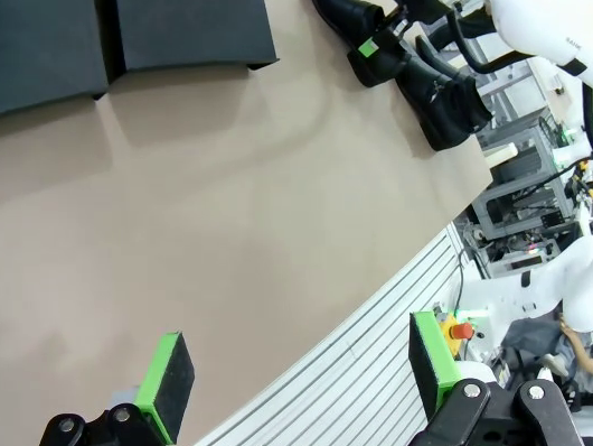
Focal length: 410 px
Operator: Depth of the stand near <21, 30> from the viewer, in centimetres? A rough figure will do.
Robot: It's 29cm away.
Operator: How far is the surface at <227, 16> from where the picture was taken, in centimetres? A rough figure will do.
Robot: The depth is 45cm.
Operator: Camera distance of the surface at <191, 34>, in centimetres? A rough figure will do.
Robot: It's about 42cm away.
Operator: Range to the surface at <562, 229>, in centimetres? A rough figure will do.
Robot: Roughly 226cm from the viewpoint.
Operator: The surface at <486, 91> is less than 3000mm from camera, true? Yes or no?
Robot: yes
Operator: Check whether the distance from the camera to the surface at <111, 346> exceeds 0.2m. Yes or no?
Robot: yes
